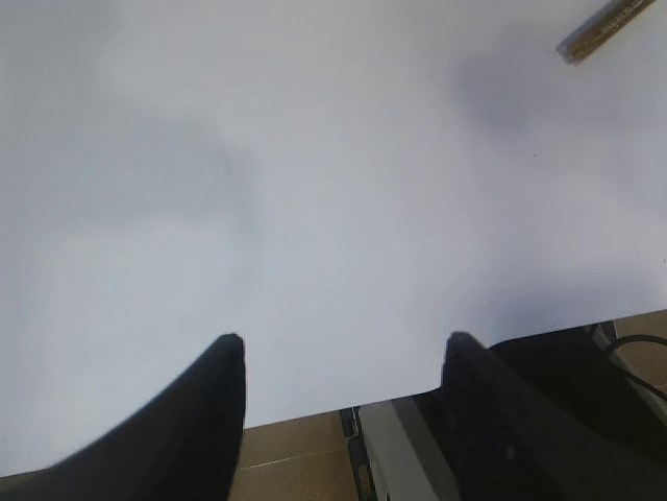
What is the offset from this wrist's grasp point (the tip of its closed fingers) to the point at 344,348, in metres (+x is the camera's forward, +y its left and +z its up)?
(0.223, -0.005, -0.045)

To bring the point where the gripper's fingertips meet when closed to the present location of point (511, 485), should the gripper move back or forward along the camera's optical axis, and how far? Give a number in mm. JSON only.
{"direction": "back", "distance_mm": 40}

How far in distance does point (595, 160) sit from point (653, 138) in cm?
4.2

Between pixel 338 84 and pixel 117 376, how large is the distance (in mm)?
239

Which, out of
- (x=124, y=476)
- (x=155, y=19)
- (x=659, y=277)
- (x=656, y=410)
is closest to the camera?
(x=124, y=476)

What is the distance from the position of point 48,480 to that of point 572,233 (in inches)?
13.54

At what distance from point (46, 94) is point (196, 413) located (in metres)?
0.309

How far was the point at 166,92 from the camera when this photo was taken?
1.071 ft

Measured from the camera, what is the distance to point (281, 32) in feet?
1.073

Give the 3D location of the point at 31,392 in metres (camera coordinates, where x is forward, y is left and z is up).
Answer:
(0.336, 0.196, -0.103)

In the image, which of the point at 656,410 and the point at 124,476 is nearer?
the point at 124,476

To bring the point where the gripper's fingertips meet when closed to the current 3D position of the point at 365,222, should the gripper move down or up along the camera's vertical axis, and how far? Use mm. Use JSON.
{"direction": "up", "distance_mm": 39}

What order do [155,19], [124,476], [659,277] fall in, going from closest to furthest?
[124,476] < [155,19] < [659,277]

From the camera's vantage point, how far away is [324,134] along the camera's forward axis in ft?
1.092

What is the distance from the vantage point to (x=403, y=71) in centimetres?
33.2

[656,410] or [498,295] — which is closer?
[498,295]

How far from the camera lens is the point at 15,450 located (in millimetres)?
338

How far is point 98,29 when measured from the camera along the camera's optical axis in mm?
322

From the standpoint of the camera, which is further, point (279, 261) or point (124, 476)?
point (279, 261)

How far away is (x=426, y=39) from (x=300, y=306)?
192 millimetres

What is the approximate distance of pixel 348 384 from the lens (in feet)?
1.135

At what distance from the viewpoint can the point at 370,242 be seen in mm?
340

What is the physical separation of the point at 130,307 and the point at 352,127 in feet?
0.609

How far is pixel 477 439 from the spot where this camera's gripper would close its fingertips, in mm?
35

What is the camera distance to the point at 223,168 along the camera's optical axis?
332 millimetres

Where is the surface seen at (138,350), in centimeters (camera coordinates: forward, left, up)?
(33.8, 12.8, -7.6)

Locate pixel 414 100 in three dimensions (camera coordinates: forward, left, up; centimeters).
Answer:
(33.4, -5.3, 8.7)
